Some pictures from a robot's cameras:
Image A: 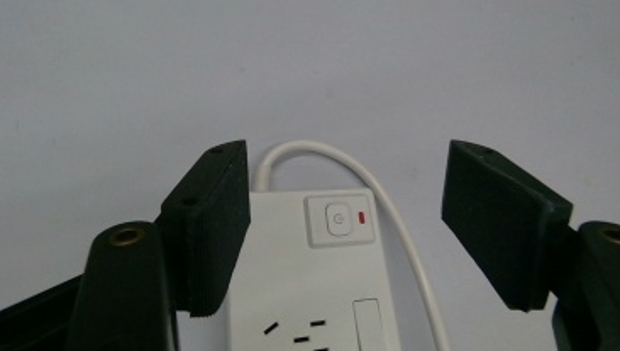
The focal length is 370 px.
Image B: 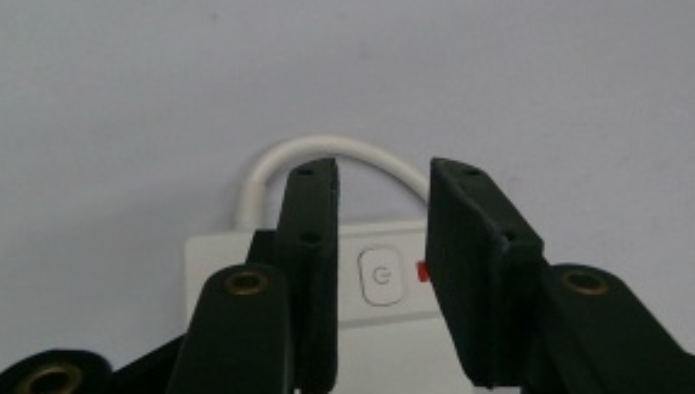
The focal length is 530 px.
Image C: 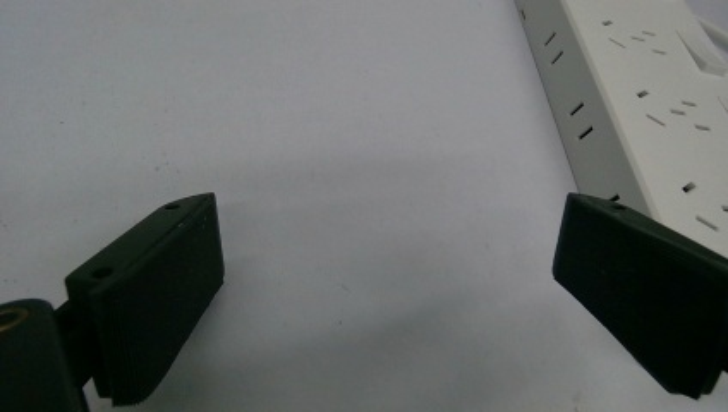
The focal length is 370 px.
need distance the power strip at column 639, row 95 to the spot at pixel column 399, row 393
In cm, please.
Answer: around 14.9 centimetres
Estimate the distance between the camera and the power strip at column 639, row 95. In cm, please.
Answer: around 15.0 centimetres
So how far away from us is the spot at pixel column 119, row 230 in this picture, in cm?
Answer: around 10.7 centimetres
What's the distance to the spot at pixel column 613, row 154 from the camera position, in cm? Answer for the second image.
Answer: around 22.8 centimetres
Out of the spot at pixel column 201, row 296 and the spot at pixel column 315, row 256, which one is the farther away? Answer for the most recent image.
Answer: the spot at pixel column 315, row 256
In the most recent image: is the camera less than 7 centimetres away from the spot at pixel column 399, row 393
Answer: no
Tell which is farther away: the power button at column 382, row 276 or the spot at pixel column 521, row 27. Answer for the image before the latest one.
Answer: the spot at pixel column 521, row 27
